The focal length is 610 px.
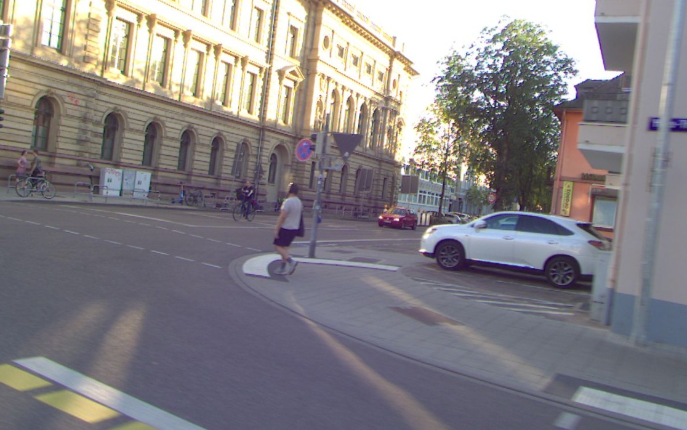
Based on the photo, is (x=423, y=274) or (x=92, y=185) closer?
(x=423, y=274)

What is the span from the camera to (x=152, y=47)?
1333 inches

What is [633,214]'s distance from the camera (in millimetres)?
8935

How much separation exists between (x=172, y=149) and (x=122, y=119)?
4186 mm

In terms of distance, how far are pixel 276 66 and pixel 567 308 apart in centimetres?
3677

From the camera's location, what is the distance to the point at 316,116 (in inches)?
1949

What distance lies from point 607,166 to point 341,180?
41025mm

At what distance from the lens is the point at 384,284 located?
39.1 ft

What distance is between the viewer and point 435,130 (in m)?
64.2

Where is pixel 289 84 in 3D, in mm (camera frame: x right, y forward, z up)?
(-4216, 46609, 9696)

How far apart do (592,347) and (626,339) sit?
109 centimetres

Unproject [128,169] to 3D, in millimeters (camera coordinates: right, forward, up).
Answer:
(-11923, 33304, 2432)

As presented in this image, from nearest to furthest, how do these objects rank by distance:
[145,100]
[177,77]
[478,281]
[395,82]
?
1. [478,281]
2. [145,100]
3. [177,77]
4. [395,82]

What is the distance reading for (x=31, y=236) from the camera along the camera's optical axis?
12672mm

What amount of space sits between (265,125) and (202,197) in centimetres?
1162

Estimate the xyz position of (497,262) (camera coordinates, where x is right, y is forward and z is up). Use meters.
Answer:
(3.81, 15.25, -1.12)

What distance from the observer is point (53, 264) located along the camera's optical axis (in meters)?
9.67

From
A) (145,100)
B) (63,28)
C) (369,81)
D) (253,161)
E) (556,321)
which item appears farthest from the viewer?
(369,81)

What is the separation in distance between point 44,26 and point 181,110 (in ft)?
33.3

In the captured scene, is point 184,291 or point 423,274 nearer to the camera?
point 184,291

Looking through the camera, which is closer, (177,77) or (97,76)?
(97,76)

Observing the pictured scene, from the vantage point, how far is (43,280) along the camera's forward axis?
8.14 m

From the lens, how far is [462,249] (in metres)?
15.7
